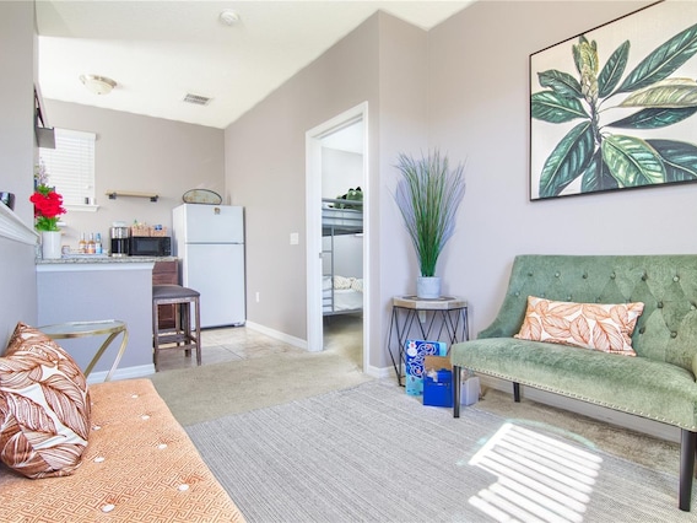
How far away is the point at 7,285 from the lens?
147 centimetres

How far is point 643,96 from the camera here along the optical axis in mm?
2055

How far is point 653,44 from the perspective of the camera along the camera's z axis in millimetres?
2020

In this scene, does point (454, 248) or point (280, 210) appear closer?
point (454, 248)

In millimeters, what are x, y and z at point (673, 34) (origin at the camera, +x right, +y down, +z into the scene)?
(1609, -1122, 1954)

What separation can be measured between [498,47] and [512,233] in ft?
4.26

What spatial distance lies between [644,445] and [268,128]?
14.3 feet

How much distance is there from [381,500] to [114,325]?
163 centimetres

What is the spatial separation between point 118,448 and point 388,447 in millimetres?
1214

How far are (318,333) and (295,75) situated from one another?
265 cm

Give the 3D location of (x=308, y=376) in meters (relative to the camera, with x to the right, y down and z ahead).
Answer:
(-0.31, 0.89, 3.07)

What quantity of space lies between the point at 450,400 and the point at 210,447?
1402 mm

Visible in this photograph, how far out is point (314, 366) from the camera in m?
3.33

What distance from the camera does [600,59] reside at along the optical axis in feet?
7.29

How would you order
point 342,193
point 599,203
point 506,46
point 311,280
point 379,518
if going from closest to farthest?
point 379,518
point 599,203
point 506,46
point 311,280
point 342,193

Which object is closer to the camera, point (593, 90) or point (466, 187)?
point (593, 90)

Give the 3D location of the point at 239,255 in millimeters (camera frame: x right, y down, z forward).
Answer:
(-1443, -73, 5238)

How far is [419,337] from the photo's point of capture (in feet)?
10.4

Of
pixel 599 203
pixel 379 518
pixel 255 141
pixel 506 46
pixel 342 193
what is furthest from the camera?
pixel 342 193

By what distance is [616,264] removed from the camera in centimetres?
213

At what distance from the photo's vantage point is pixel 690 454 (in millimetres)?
1423

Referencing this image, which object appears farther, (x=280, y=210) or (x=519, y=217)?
(x=280, y=210)

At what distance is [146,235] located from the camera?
5.09m
